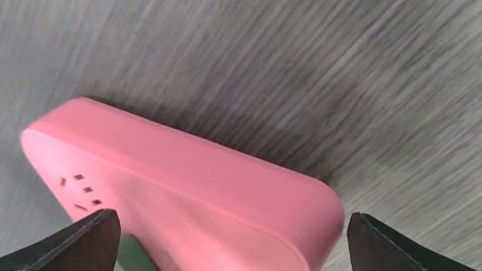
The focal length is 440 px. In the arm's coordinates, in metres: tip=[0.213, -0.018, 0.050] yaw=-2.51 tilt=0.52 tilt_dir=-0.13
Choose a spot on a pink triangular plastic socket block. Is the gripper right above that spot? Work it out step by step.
Pink triangular plastic socket block: pixel (239, 230)
Going straight down, the gripper lands at: (231, 218)
Error right in the image ≈ 0.006 m
Error up in the image ≈ 0.002 m
Image right, in the arm's axes = (cos(yaw), sin(yaw)) = (cos(-2.51), sin(-2.51)) = (-0.807, -0.590)
Image up, in the arm's axes = (-sin(yaw), cos(yaw)) = (0.590, -0.807)
Move = error right × image right + error up × image up = 0.006 × (-0.807, -0.590) + 0.002 × (0.590, -0.807) = (-0.004, -0.005) m
Goal = tip + move = (0.213, -0.018) + (-0.004, -0.005) = (0.209, -0.023) m
Distance to move = √((-0.004)² + (-0.005)²) = 0.006 m
Lined up (within 0.02 m)? 0.006 < 0.02, so yes
